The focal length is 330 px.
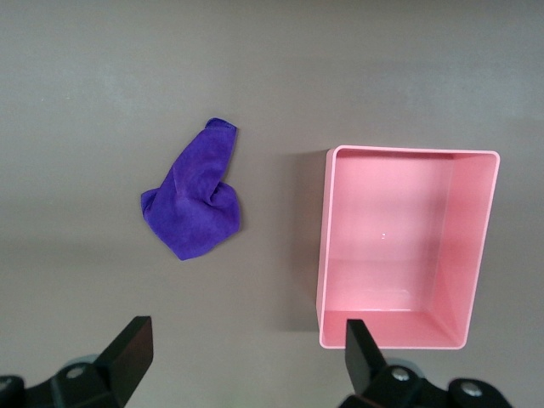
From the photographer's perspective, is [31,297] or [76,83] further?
[31,297]

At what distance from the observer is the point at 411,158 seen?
22.07 inches

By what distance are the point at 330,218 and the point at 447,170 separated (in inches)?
9.73

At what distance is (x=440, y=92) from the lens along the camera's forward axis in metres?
0.538

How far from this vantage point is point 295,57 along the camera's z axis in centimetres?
52.0

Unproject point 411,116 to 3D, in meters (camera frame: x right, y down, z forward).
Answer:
(0.229, -0.149, 0.546)

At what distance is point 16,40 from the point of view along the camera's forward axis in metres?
0.503

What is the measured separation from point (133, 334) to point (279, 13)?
515mm

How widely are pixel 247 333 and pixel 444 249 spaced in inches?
15.62

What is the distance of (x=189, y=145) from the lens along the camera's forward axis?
53.5 centimetres

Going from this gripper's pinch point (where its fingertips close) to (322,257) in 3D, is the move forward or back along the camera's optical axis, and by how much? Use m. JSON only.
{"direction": "forward", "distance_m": 0.389}

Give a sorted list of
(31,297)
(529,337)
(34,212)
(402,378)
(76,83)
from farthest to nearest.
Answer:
1. (529,337)
2. (31,297)
3. (34,212)
4. (76,83)
5. (402,378)

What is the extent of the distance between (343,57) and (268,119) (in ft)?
0.508

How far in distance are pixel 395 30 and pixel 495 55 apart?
6.69 inches

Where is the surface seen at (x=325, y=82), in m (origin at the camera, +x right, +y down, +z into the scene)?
(0.082, -0.198, 0.530)

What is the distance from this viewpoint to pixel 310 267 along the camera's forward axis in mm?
602

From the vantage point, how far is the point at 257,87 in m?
0.529

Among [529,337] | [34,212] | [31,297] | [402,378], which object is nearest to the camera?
[402,378]

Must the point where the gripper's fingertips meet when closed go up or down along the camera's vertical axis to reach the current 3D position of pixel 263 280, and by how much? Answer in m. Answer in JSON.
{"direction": "down", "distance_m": 0.080}

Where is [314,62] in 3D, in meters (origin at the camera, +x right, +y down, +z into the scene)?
(0.064, -0.228, 0.522)

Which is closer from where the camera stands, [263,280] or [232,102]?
[232,102]

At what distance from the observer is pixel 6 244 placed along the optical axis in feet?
1.892

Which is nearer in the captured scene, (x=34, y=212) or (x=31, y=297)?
(x=34, y=212)

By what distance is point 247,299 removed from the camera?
61.5cm

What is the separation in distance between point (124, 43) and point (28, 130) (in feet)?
0.704

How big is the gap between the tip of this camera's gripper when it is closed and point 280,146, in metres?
0.420

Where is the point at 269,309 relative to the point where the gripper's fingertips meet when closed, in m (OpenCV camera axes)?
(0.001, 0.138, 0.457)
